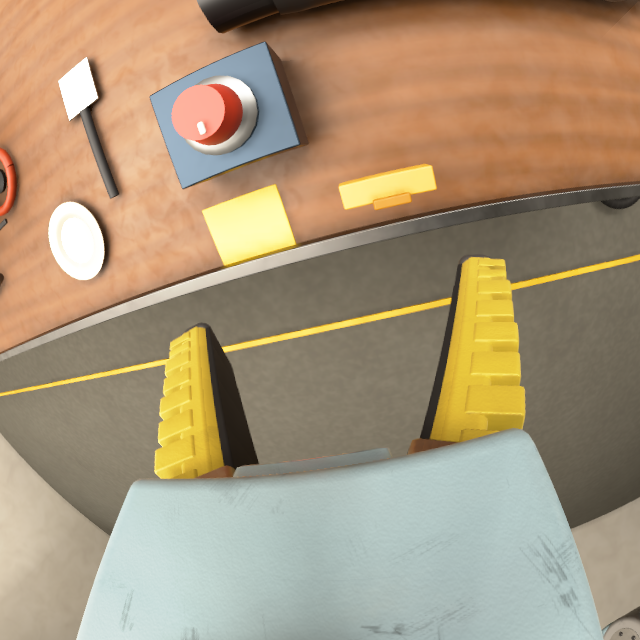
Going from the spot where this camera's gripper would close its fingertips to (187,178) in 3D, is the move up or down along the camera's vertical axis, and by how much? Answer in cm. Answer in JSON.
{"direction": "up", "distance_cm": 15.3}

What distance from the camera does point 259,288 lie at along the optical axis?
4.665ft

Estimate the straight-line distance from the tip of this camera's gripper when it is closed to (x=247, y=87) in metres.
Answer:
0.265

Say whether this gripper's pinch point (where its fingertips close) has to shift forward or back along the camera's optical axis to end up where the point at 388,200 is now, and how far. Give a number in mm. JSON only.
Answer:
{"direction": "forward", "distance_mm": 142}

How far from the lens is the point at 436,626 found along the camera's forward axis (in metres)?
0.025

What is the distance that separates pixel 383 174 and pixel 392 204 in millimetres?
30

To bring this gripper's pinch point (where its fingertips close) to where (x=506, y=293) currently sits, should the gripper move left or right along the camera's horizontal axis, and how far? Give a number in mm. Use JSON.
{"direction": "right", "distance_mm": 52}

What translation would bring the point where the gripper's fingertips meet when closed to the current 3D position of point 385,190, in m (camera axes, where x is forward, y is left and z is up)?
(0.144, -0.054, 0.118)

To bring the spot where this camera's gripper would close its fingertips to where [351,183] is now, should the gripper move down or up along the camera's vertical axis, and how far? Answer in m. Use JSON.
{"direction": "up", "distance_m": 0.124}

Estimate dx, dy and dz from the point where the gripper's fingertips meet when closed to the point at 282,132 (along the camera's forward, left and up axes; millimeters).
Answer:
(150, 43, 184)

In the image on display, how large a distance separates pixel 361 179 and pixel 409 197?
1.88 inches

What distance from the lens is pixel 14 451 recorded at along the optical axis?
287.1 centimetres

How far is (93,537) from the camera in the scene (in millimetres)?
3597

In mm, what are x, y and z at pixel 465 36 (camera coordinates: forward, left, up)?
(270, -177, 345)

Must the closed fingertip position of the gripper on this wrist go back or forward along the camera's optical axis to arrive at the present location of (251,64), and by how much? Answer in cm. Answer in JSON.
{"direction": "forward", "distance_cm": 11.3}

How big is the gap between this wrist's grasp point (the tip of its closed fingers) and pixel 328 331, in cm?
136.9

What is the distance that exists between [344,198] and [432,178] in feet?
0.277

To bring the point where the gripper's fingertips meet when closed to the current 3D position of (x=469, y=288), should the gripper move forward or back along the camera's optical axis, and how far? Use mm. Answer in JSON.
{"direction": "back", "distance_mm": 40}

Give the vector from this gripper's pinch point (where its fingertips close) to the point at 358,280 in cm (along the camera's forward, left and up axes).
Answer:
(122.8, -15.4, 16.4)

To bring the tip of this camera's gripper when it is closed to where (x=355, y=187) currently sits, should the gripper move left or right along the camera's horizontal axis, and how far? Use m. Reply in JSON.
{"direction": "right", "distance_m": 0.026}
